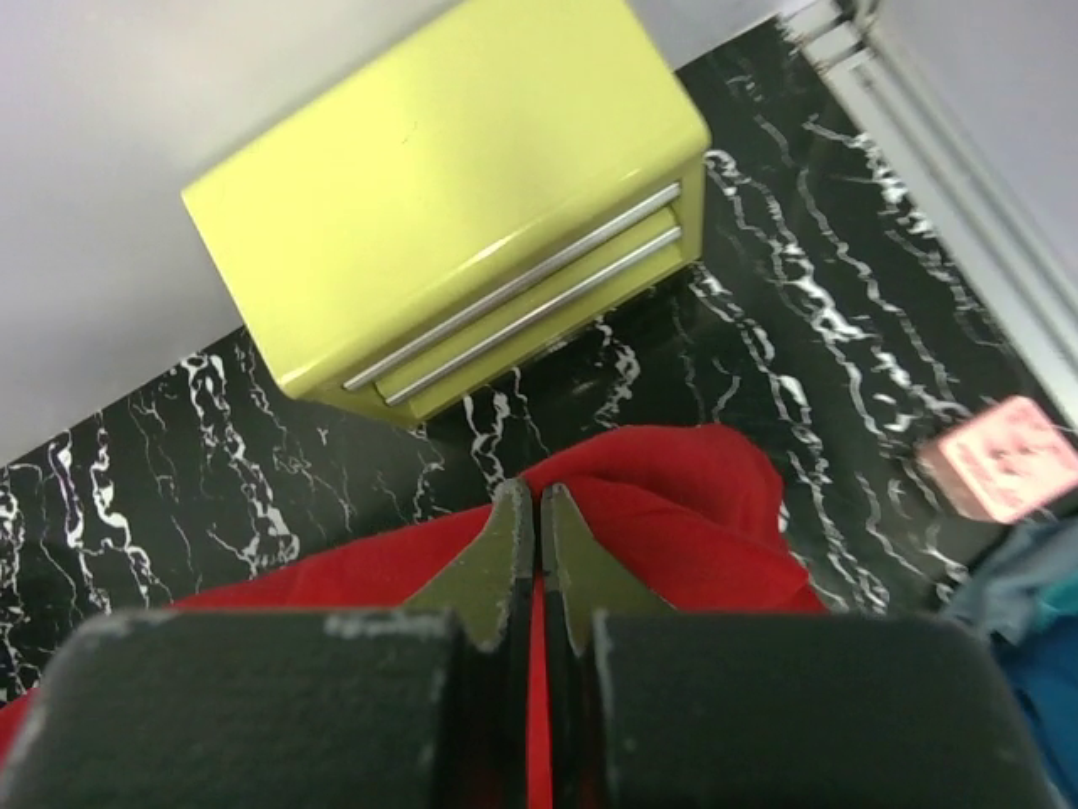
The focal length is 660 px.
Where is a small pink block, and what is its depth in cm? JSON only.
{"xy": [1001, 464], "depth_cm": 40.3}
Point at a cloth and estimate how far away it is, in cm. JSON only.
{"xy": [1001, 602], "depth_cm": 40.2}
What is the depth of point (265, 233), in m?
0.377
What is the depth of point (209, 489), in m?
0.581
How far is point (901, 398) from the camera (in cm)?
47.8
